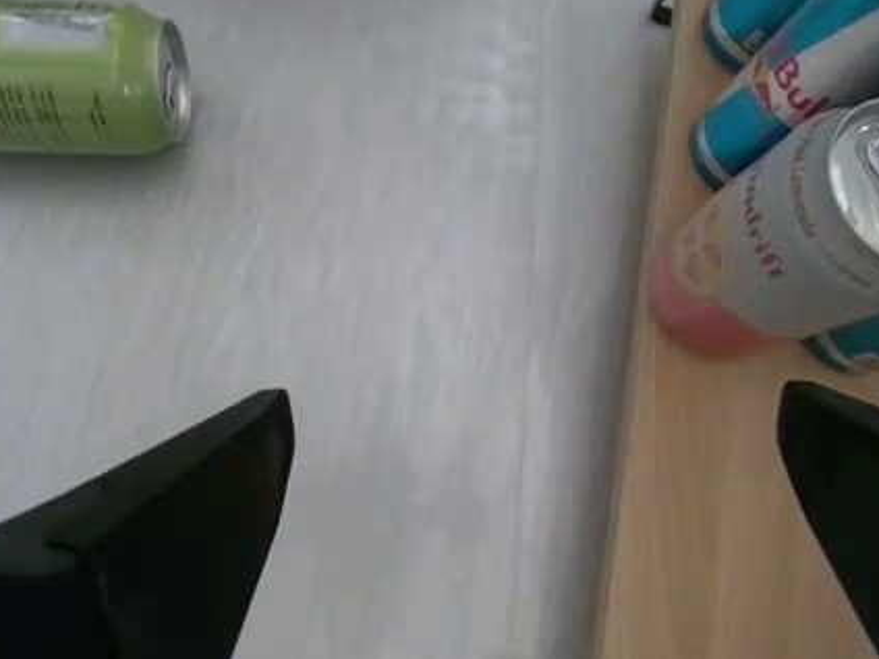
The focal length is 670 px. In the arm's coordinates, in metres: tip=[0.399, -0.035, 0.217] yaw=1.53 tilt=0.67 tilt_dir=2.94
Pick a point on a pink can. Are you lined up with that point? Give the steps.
Pink can: at (848, 224)
Spot straight below the gripper: (429, 491)
Gap right in the image ≈ 0.103 m
Gap up in the image ≈ 0.066 m
Image right, in the arm's axes = (cos(yaw), sin(yaw)) = (cos(1.53), sin(1.53)) = (0.041, 0.999)
Image up, in the arm's axes = (-sin(yaw), cos(yaw)) = (-0.999, 0.041)
Move = gap right · image right + gap up · image up = 0.103 · (0.041, 0.999) + 0.066 · (-0.999, 0.041) = (-0.062, 0.106) m
Target = tip + move = (0.399, -0.035) + (-0.062, 0.106) = (0.337, 0.071) m
Length of the move = √((-0.062)² + 0.106²) = 0.123 m
Lined up (within 0.02 m)? 0.123 ≥ 0.02, so no
